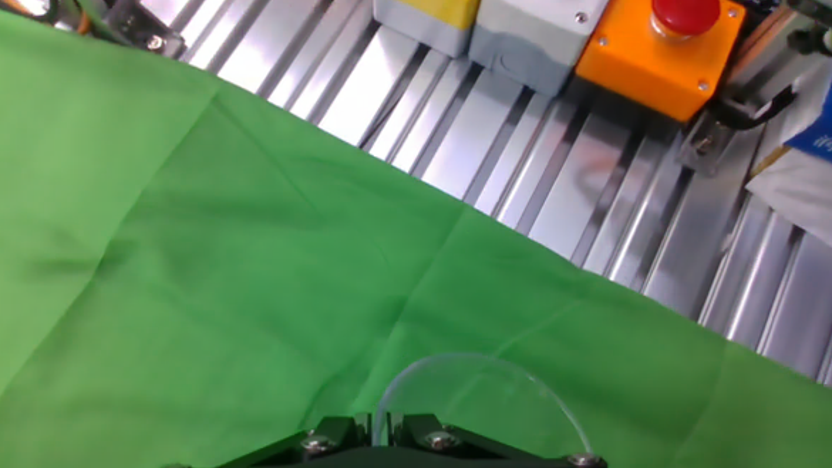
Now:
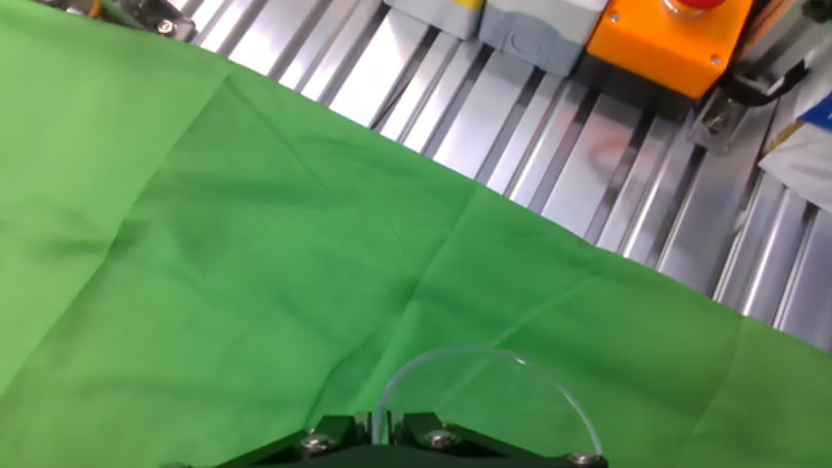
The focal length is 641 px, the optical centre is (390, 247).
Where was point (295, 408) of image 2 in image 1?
[282, 428]
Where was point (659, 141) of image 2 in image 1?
[646, 162]
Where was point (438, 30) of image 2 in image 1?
[428, 48]
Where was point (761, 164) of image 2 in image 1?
[748, 186]
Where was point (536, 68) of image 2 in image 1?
[526, 88]
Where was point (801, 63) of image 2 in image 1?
[788, 88]
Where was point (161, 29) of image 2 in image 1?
[150, 45]
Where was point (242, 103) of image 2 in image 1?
[231, 121]
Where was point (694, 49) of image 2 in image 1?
[682, 74]
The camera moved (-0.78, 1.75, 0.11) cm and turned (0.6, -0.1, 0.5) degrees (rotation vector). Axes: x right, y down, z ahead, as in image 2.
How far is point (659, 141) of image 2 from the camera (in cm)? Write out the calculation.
In image 1: (646, 162)
Lens distortion: small
With the camera's turn undone = (646, 162) rotated by (-0.6, 0.1, -0.5) degrees = (646, 167)
Parallax in y = 167 - 141 = 26 px
Pixels from centre = 167 - 247 = -80 px
Depth = (focal length · move down - pixels from centre · move ahead) / parallax = (641 · 1.75 - (-80) · 0.11) / 26 = (1121.75 - (-8.8)) / 26 = 1130.55 / 26 = 43.5 cm
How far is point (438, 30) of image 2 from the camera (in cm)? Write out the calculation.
In image 1: (428, 48)
Lens distortion: small
With the camera's turn undone = (428, 48) rotated by (-0.6, 0.1, -0.5) degrees = (427, 55)
Parallax in y = 55 - 30 = 25 px
Pixels from centre = 55 - 247 = -192 px
Depth = (focal length · move down - pixels from centre · move ahead) / parallax = (641 · 1.75 - (-192) · 0.11) / 25 = (1121.75 - (-21.12)) / 25 = 1142.87 / 25 = 45.7 cm
